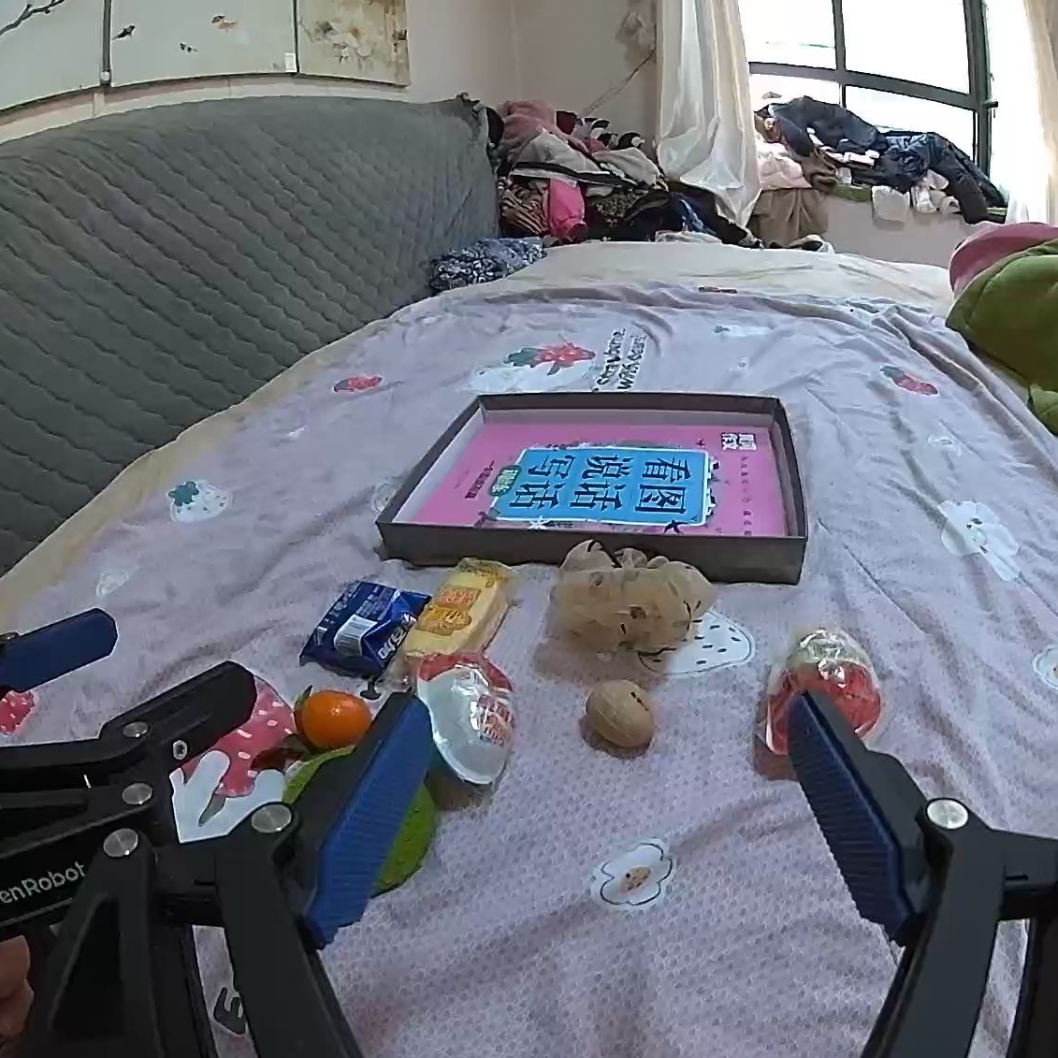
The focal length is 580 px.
Operator: Which way, left or right, would the walnut travel in the picture if someone kicked it straight away from the yellow snack pack at [460, 618]?
A. right
B. left
Robot: A. right
Operator: Viewed from the camera, which direction does the tangerine at [334, 718] move if it trades places with the walnut: right or left?
A. right
B. left
Robot: A. right
